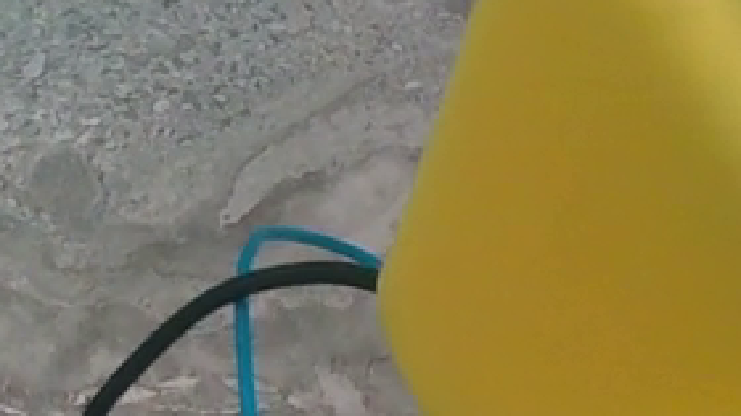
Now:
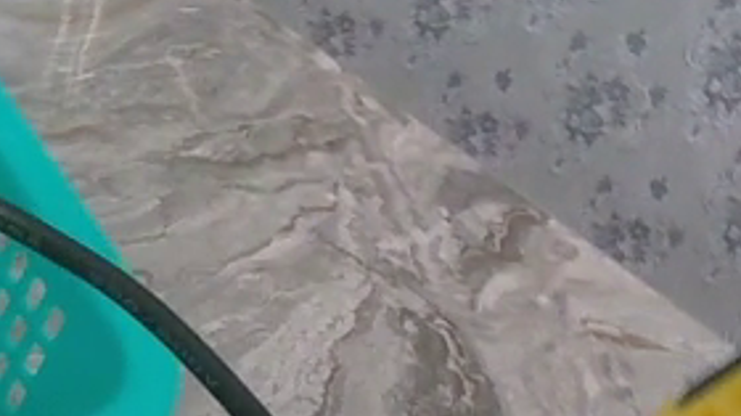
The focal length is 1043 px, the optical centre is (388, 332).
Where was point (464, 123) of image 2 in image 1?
out of view
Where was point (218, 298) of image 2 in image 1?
out of view
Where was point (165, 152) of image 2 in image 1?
out of view
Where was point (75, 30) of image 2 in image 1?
out of view
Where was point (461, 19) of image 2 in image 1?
out of view
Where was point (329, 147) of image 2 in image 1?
out of view
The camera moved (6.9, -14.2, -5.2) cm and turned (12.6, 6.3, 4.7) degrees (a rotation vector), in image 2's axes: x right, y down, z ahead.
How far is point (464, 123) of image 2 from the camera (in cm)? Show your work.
Same point in image 1: out of view, so can't triangulate
Estimated depth ~ 66.6 cm
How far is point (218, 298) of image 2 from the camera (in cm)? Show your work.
Same point in image 1: out of view, so can't triangulate
Estimated depth ~ 42.5 cm
